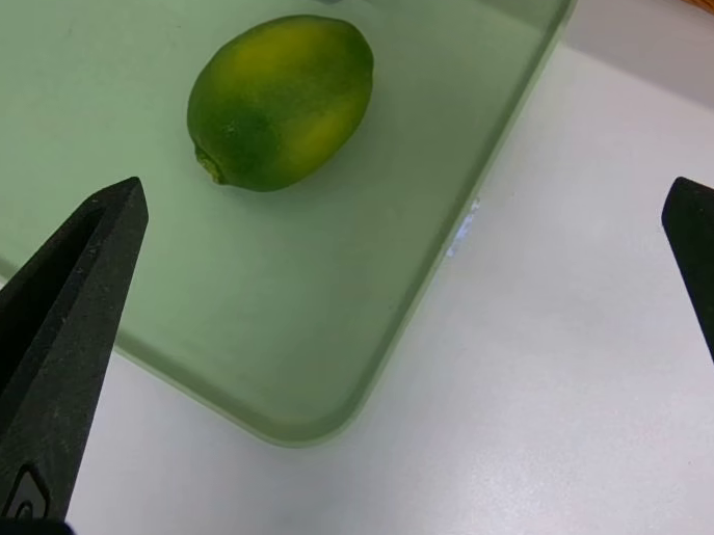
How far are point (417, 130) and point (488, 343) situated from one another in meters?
0.104

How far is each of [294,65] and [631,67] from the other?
0.534ft

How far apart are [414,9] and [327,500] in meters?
0.234

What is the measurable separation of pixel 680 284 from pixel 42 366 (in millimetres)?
292

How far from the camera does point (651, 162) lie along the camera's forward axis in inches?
12.21

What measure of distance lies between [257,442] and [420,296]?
0.100 metres

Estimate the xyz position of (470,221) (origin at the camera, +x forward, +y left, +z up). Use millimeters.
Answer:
(314, -52, 22)

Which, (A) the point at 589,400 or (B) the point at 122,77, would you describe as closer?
(A) the point at 589,400

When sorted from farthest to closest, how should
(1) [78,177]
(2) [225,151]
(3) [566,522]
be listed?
(1) [78,177] > (3) [566,522] > (2) [225,151]

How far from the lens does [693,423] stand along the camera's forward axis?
299 mm

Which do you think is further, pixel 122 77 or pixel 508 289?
pixel 122 77

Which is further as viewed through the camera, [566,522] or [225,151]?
[566,522]

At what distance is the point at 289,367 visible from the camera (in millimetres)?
314

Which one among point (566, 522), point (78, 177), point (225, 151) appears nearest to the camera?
point (225, 151)

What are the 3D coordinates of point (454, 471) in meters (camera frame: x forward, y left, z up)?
(0.305, -0.043, -0.090)

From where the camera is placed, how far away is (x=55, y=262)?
0.092m

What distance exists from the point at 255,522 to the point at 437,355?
111 millimetres

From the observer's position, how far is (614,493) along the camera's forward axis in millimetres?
299

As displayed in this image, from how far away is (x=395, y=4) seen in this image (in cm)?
32.4

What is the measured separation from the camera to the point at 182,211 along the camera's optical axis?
1.062 feet

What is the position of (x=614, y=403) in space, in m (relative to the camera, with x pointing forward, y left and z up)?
(0.302, -0.113, -0.060)

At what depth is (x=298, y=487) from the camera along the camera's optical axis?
0.310 metres

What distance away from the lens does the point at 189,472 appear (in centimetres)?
31.4
